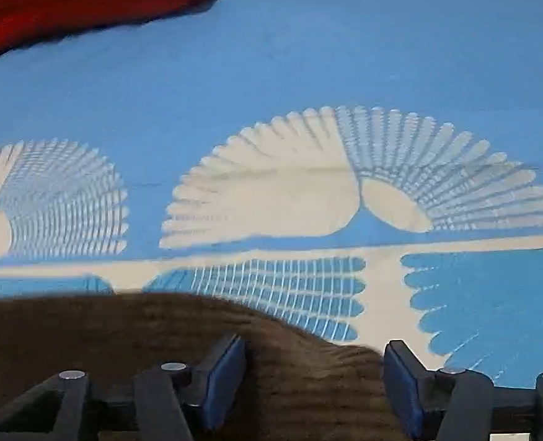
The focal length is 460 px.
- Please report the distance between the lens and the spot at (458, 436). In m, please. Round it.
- 0.07 m.
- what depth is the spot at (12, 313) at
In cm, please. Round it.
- 14 cm.
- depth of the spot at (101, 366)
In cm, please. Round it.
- 14 cm.
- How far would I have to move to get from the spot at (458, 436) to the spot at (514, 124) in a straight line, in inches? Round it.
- 14 in.
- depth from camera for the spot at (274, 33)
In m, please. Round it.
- 0.51 m.
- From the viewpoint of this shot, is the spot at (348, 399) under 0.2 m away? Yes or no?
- Yes.
